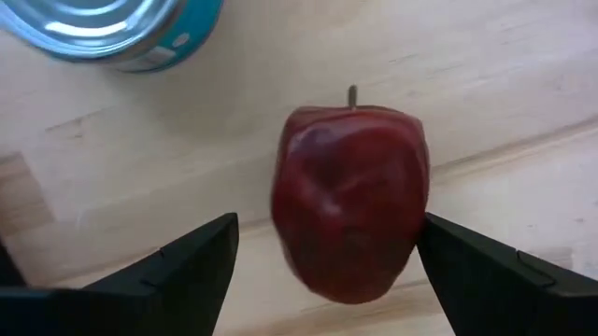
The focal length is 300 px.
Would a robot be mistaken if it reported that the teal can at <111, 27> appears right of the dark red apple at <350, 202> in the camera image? yes
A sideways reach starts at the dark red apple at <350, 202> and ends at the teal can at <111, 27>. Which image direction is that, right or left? left
